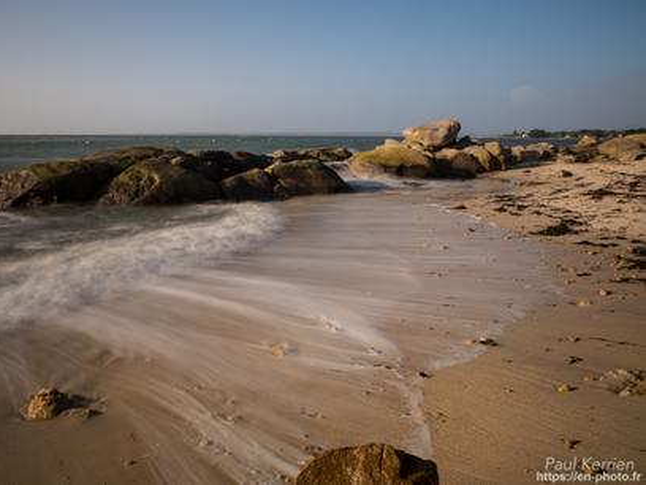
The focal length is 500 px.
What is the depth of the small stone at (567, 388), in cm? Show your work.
Edges: (556, 388), (577, 387)
Real size ≈ 15.0 cm
Size in the image = √((577 - 556)² + (388 - 387)²) = 21 px
Depth = focal length · real size / size in the image = 500 · 15.0 / 21 = 357.1 cm
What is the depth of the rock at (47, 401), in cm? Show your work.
Edges: (24, 418), (65, 392)
Real size ≈ 33.3 cm
Size in the image = √((65 - 24)² + (418 - 392)²) = 49 px
Depth = focal length · real size / size in the image = 500 · 33.3 / 49 = 339.8 cm
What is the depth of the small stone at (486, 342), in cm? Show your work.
Edges: (477, 341), (499, 343)
Real size ≈ 19.5 cm
Size in the image = √((499 - 477)² + (343 - 341)²) = 22 px
Depth = focal length · real size / size in the image = 500 · 19.5 / 22 = 443.2 cm
